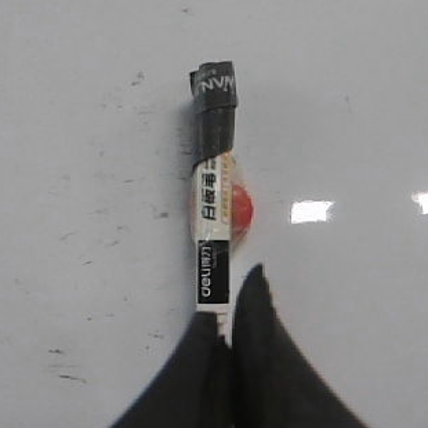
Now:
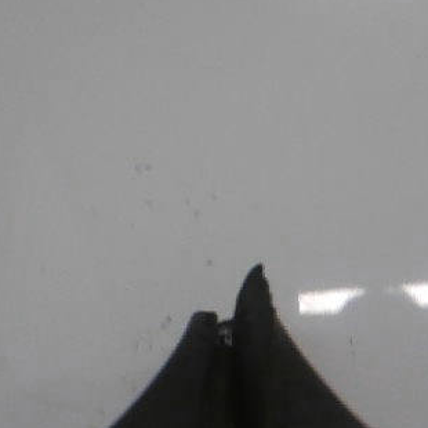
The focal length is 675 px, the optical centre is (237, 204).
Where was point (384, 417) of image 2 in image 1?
[372, 192]
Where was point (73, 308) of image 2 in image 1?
[23, 79]
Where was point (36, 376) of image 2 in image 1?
out of view
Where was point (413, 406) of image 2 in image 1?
[405, 180]
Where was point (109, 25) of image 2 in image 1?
out of view
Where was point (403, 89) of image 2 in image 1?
out of view
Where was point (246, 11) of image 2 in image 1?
out of view
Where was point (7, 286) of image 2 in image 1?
out of view
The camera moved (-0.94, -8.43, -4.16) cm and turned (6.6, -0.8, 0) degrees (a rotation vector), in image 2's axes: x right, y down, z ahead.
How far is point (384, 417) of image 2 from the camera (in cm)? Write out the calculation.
In image 1: (372, 192)
Lens distortion: small
Without the rotation = (372, 192) rotated by (-6.6, 0.8, 0) degrees = (382, 270)
Parallax in y = 270 - 417 = -147 px
Pixels from centre = 270 - 204 = 66 px
Depth = (focal length × move down - pixels from centre × move ahead) / parallax = (675 × (-8.43) - 66 × (-4.16)) / (-147) = (-5690.25 - (-274.56)) / (-147) = -5415.69 / (-147) = 36.8 cm
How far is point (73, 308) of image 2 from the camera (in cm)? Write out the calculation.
In image 1: (23, 79)
Lens distortion: small
Without the rotation = (23, 79) rotated by (-6.6, 0.8, 0) degrees = (36, 158)
Parallax in y = 158 - 308 = -150 px
Pixels from centre = 158 - 204 = -46 px
Depth = (focal length × move down - pixels from centre × move ahead) / parallax = (675 × (-8.43) - (-46) × (-4.16)) / (-150) = (-5690.25 - 191.36) / (-150) = -5881.61 / (-150) = 39.2 cm
